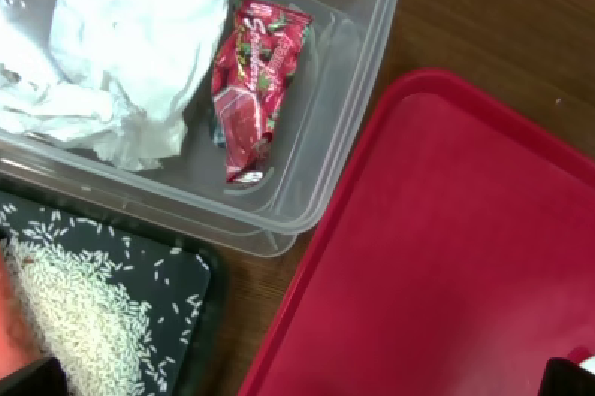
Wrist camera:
Input: Not the length, the width: how wide is the red wrapper in cm?
Output: 4.7 cm
Input: how long is the red wrapper actually, not in the image
Answer in cm.
Output: 10.7 cm
